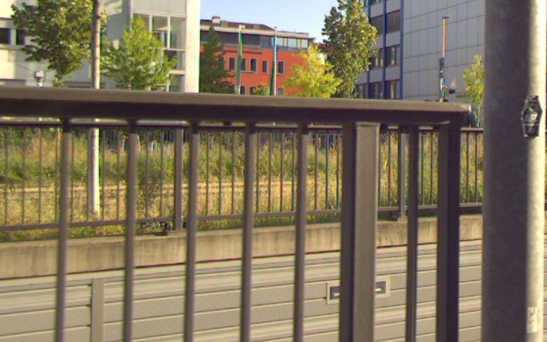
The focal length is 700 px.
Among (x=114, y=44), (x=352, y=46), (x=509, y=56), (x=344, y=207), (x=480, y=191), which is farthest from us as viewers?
(x=114, y=44)

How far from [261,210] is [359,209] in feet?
5.06

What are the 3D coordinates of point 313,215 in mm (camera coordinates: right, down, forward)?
(472, 486, 7959)

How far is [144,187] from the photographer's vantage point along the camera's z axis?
36.5 ft

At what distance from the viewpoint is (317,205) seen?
24.8 feet

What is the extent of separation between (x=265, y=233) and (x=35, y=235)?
2022 mm

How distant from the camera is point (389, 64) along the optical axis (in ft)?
223

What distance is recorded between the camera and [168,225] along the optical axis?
6889 millimetres

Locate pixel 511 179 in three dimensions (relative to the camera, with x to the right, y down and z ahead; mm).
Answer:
(615, 26, 1735)

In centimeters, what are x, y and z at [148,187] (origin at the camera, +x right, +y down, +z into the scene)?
(-183, 23, 1121)

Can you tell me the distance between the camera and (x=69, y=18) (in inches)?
831

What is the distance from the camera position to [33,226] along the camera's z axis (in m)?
7.47

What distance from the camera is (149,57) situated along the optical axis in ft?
134

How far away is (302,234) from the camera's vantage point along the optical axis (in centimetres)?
728

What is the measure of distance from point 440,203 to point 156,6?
32946 mm

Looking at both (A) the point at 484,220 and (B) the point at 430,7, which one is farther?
(B) the point at 430,7

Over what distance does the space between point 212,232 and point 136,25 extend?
30.3 metres

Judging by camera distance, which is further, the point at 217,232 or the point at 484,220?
the point at 484,220

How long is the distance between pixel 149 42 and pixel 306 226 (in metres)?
29.5

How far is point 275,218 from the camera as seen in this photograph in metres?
7.64

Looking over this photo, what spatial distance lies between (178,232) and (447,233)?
9.66 feet

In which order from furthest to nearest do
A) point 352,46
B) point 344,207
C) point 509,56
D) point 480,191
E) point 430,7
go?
point 430,7 > point 352,46 > point 480,191 > point 344,207 > point 509,56

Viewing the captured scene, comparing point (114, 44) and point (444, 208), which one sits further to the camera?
point (114, 44)
